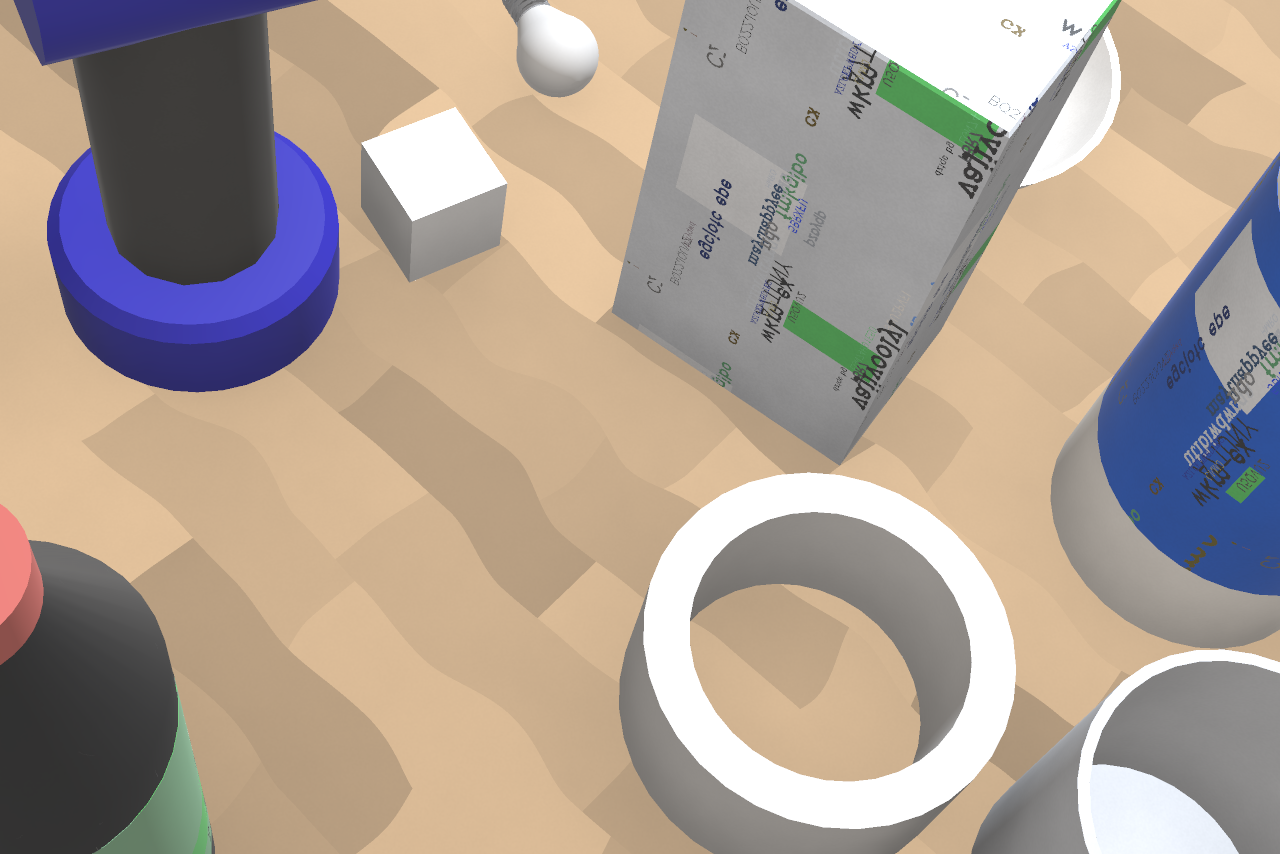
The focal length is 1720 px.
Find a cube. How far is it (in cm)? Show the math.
Location: (432, 193)
Edge pixels: (405, 126), (461, 260)
Size in the image = √((461 - 405)² + (260 - 126)²) = 145 px
Physical size ≈ 4.5 cm
Depth = focal length · physical size / size in the image = 1720 · 4.5 / 145 = 53.4 cm
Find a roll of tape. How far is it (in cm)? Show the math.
Location: (870, 574)
Edge pixels: (623, 663), (1015, 663)
Size in the image = 1015 - 623 = 392 px
Physical size ≈ 10.5 cm
Depth = focal length · physical size / size in the image = 1720 · 10.5 / 392 = 46.1 cm
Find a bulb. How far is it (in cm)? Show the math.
Location: (552, 48)
Edge pixels: (516, 52), (592, 34)
Size in the image = √((592 - 516)² + (52 - 34)²) = 78 px
Physical size ≈ 2.6 cm
Depth = focal length · physical size / size in the image = 1720 · 2.6 / 78 = 57.3 cm
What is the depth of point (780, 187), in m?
0.458
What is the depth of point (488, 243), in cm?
55.4
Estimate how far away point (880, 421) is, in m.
0.547
